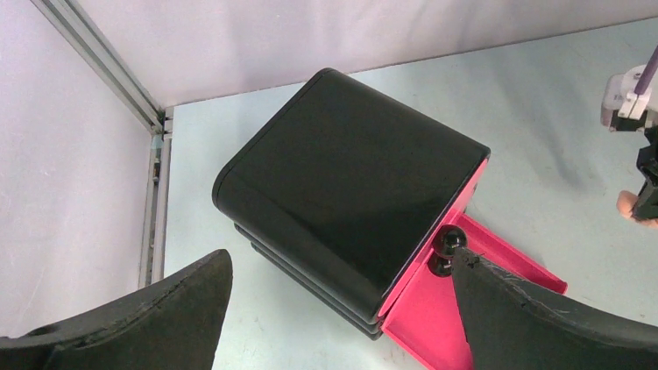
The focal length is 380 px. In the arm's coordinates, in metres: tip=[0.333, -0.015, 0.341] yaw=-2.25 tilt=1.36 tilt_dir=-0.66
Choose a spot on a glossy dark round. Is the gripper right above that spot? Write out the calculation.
Glossy dark round: pixel (440, 265)
Where the gripper would land: (372, 354)
Error right in the image ≈ 0.074 m
Error up in the image ≈ 0.070 m
Image right, in the arm's axes = (cos(yaw), sin(yaw)) = (cos(-2.25), sin(-2.25)) = (-0.628, -0.778)
Image up, in the arm's axes = (-sin(yaw), cos(yaw)) = (0.778, -0.628)
Move = error right · image right + error up · image up = 0.074 · (-0.628, -0.778) + 0.070 · (0.778, -0.628) = (0.008, -0.102) m
Target = tip + move = (0.333, -0.015) + (0.008, -0.102) = (0.341, -0.117) m
Distance to move = √(0.008² + (-0.102)²) = 0.102 m
Lined up (within 0.02 m)? 0.102 ≥ 0.02, so no
